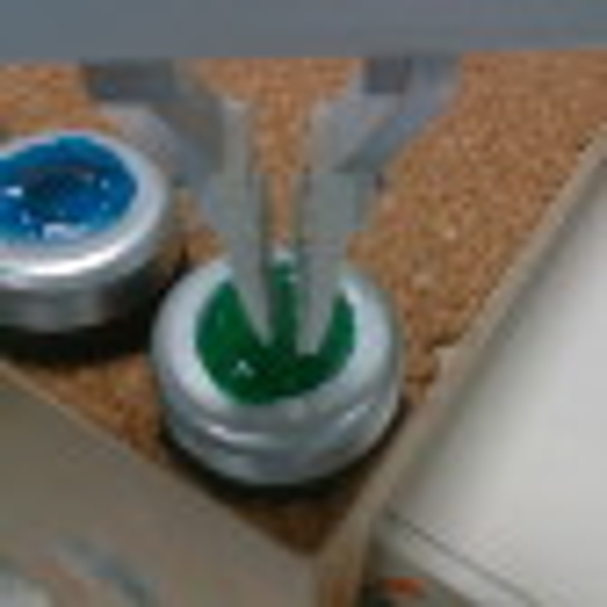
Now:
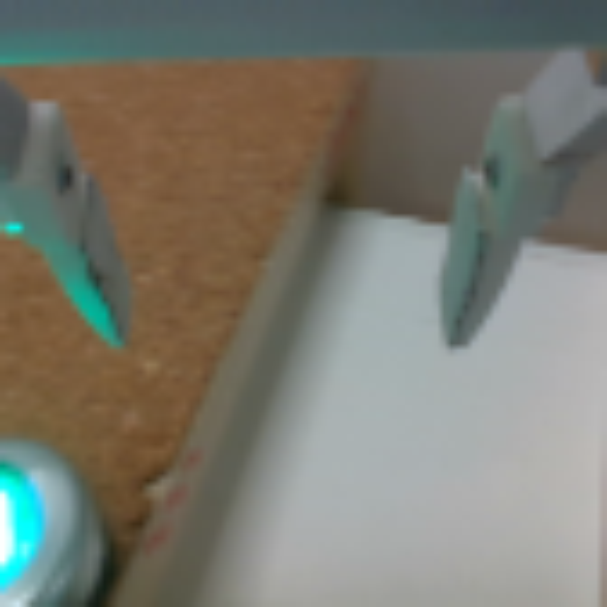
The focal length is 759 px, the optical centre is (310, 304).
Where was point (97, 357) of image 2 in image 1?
[395, 209]
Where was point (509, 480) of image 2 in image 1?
out of view
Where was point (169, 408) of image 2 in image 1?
[466, 277]
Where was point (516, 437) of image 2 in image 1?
out of view
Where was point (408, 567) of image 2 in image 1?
out of view
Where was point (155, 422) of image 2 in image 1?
[449, 288]
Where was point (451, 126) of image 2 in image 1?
out of view
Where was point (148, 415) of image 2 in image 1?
[442, 279]
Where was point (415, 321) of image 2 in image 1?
out of view
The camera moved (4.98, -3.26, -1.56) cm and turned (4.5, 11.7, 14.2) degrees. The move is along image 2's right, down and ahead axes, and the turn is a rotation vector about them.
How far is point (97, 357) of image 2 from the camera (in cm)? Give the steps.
In image 1: (395, 209)
Lens distortion: small
Corrected for the turn = (395, 209) rotated by (-4.5, -11.7, -14.2) degrees = (222, 270)
Parallax in x = 222 - 97 = 125 px
Pixels from centre = 222 - 310 = -88 px
Depth = (focal length * move right - pixels from centre * move ahead) / parallax = (759 * 4.98 - (-88) * (-1.56)) / 125 = (3779.82 - 137.28) / 125 = 3642.54 / 125 = 29.1 cm
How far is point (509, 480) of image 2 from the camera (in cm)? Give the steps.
In image 1: out of view, so can't triangulate
Estimated depth: about 37.8 cm
